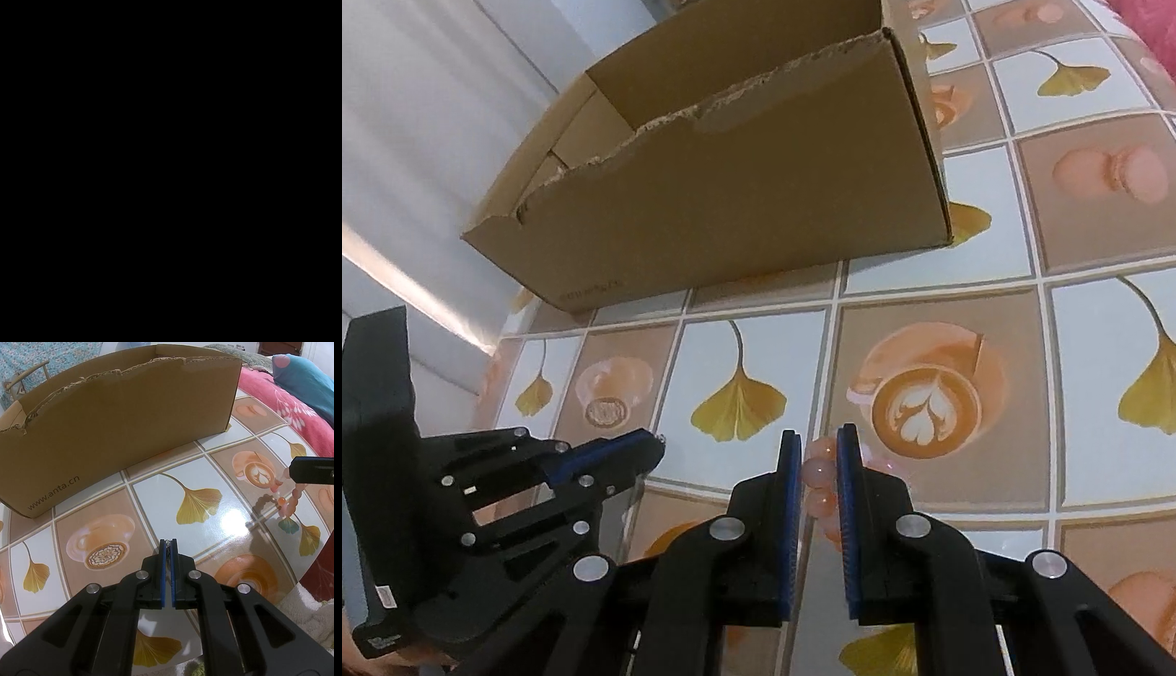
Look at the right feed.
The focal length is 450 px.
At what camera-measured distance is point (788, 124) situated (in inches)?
6.00

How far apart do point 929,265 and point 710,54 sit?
28.3 centimetres

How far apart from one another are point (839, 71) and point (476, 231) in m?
0.248

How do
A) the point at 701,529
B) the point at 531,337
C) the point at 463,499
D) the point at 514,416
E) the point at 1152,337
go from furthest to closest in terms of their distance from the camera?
1. the point at 531,337
2. the point at 514,416
3. the point at 463,499
4. the point at 1152,337
5. the point at 701,529

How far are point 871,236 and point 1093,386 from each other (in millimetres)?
122

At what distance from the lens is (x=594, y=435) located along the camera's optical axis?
10.25 inches

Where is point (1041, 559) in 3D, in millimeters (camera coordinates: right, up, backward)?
(49, -40, -60)

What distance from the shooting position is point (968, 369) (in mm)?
165

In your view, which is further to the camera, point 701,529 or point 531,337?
point 531,337

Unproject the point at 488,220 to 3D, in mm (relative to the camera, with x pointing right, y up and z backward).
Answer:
(-172, 72, -233)

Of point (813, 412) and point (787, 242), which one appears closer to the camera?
point (813, 412)

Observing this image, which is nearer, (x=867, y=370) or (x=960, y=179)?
(x=867, y=370)

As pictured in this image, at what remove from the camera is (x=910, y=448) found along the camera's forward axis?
163 millimetres

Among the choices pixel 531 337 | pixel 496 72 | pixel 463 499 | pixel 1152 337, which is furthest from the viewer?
pixel 496 72

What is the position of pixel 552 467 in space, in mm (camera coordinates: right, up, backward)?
(-100, -61, -189)

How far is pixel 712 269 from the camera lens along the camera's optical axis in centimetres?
25.2

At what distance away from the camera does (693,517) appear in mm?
197

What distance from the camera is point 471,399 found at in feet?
3.967

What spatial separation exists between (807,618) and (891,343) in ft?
0.403

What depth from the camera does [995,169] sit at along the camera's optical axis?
0.659ft

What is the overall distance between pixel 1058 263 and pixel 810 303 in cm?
12.3

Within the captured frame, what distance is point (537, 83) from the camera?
1.413m

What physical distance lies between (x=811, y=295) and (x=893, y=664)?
175mm
